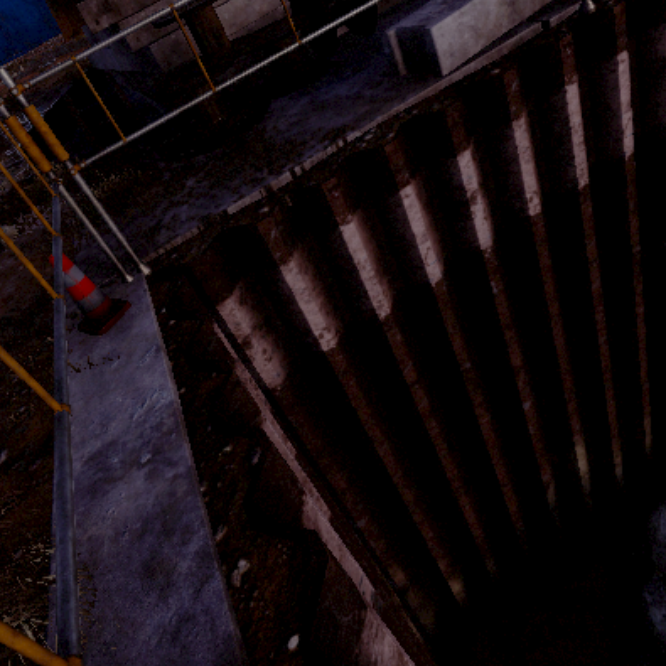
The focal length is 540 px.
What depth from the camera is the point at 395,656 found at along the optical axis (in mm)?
2095

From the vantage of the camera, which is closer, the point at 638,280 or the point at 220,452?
the point at 220,452

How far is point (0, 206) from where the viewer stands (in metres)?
5.92

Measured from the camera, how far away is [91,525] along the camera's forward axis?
2066 millimetres

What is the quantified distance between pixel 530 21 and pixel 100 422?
14.0 feet

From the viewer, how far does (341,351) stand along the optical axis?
4251 millimetres

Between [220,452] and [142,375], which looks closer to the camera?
[220,452]

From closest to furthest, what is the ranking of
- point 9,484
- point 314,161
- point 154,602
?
1. point 154,602
2. point 9,484
3. point 314,161

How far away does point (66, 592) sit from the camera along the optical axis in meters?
0.91

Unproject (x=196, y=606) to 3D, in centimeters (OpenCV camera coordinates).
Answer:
(-42, 81, 170)

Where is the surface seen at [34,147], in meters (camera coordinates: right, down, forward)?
(-1.67, -1.04, 2.80)

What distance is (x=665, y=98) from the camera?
4459mm

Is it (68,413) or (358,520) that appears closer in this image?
(68,413)

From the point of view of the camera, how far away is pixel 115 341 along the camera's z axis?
295cm

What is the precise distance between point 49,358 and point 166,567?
187 centimetres

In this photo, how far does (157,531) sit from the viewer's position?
1.94 m

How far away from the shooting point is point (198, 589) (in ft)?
5.68

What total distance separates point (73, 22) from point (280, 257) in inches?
836

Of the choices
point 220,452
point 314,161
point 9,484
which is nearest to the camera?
point 220,452

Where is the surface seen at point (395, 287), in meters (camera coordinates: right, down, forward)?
(0.48, -0.39, 4.34)

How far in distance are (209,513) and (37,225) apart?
4.04m

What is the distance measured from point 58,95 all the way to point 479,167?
1213 centimetres

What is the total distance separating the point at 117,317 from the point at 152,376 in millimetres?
708
